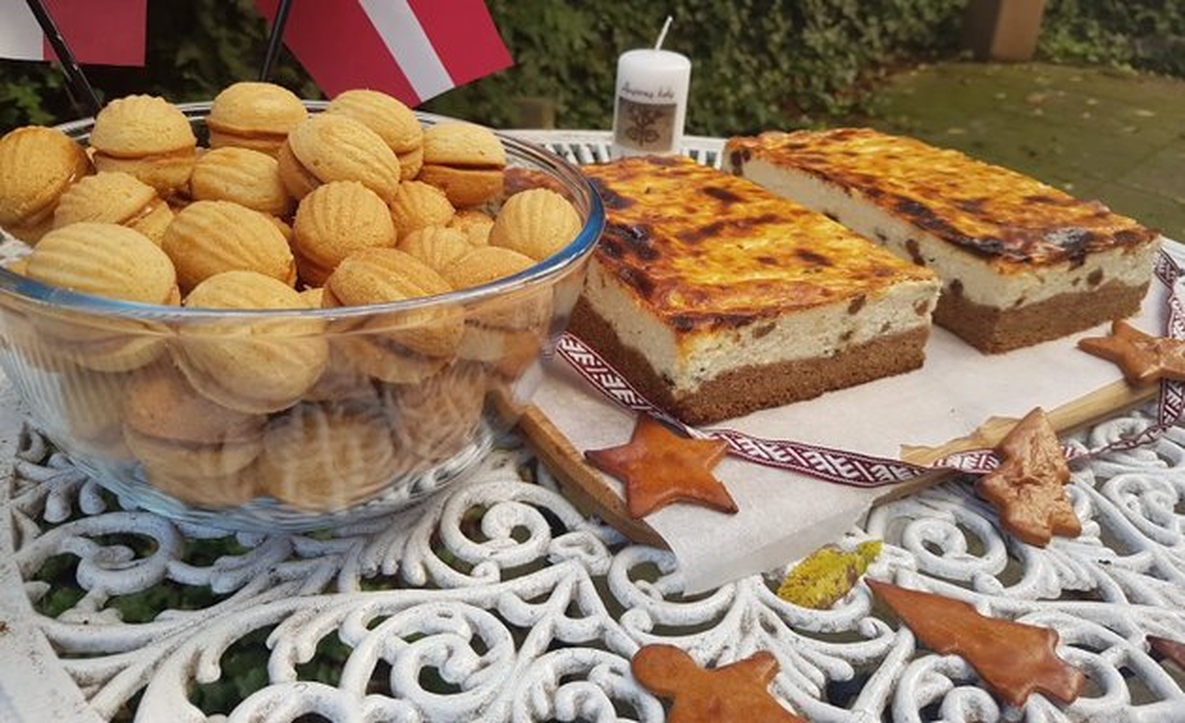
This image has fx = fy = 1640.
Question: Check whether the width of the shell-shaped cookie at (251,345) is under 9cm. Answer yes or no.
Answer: yes

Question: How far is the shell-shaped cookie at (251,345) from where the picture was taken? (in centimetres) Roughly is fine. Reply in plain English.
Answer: The estimated depth of the shell-shaped cookie at (251,345) from the camera is 45cm.

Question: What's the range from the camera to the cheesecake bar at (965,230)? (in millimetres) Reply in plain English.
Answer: The cheesecake bar at (965,230) is at a depth of 689mm.

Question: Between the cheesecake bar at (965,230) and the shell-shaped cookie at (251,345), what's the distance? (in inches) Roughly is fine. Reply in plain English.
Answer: The estimated distance from the shell-shaped cookie at (251,345) to the cheesecake bar at (965,230) is 14in.

